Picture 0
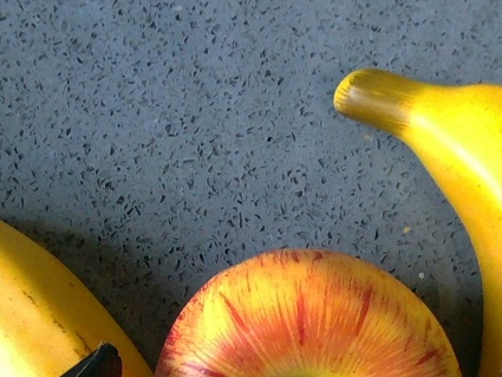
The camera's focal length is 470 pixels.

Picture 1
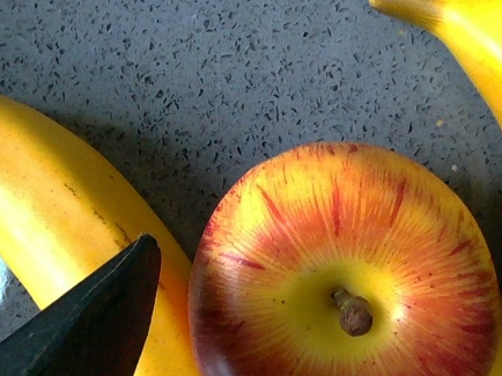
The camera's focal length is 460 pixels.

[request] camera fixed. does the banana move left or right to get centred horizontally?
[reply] right
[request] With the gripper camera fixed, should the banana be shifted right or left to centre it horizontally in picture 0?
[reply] right
